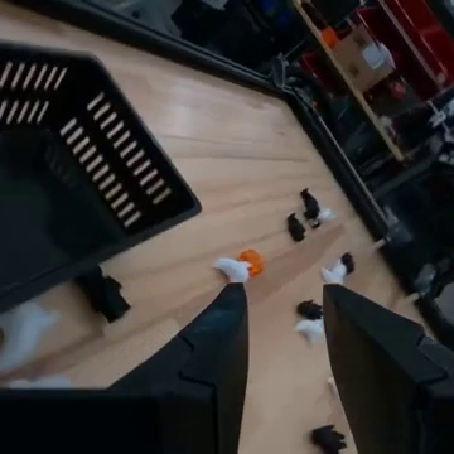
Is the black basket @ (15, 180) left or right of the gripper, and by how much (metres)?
Best guess: 0.139 m to the left.
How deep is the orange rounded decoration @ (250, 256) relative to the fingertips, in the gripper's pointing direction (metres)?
0.225 m.
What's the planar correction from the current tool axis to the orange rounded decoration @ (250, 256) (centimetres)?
It's 1.5 cm to the left and 8.5 cm down in the gripper's frame.
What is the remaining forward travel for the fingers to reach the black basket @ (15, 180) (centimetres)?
Estimated 11.7 cm.
